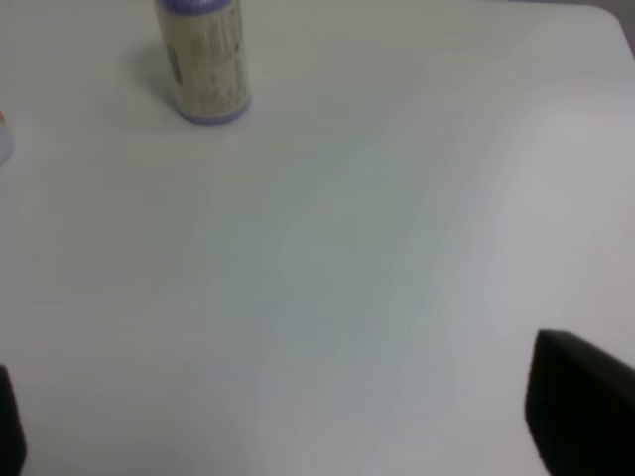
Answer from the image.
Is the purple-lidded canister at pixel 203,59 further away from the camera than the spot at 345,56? no
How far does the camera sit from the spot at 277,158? 49.4 centimeters
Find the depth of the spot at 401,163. 49.3 centimeters
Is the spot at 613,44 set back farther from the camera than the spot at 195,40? yes
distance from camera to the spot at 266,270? 43.0 centimeters
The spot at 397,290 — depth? 42.3 centimeters
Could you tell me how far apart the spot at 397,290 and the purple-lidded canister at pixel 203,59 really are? 22.9 centimeters
